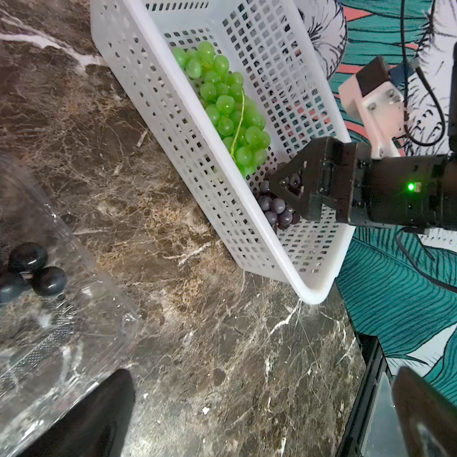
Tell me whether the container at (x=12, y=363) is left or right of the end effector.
left

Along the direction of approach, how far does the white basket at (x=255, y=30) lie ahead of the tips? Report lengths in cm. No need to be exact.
38 centimetres

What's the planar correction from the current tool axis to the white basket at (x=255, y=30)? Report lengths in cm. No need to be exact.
left: 1 centimetre, up: 15 centimetres

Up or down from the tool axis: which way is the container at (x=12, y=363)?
down

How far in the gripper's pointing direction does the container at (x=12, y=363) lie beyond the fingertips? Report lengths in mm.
56 millimetres

